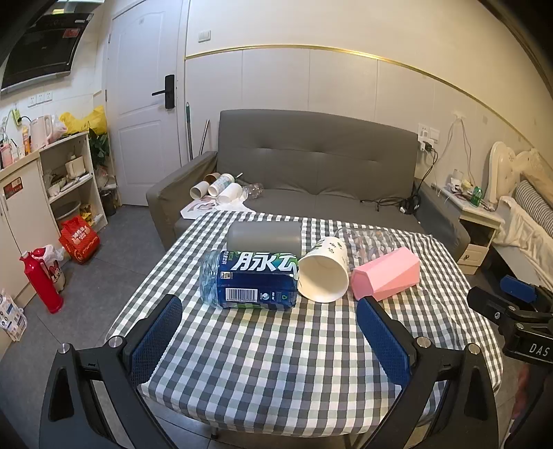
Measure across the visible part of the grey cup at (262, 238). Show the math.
Physical size ≈ 10.2 cm
Edges: (226, 238), (301, 240)
Size in the image = √((301 − 226)² + (240 − 238)²) = 75 px
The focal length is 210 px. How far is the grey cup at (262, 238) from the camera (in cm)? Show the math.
Distance from the camera = focal length × physical size / size in the image = 210 × 10.2 / 75 = 28.6 cm
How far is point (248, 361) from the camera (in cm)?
19.7
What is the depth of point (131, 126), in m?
1.28
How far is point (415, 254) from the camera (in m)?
0.36
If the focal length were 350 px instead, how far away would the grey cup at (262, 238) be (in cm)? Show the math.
Distance from the camera = focal length × physical size / size in the image = 350 × 10.2 / 75 = 47.6 cm
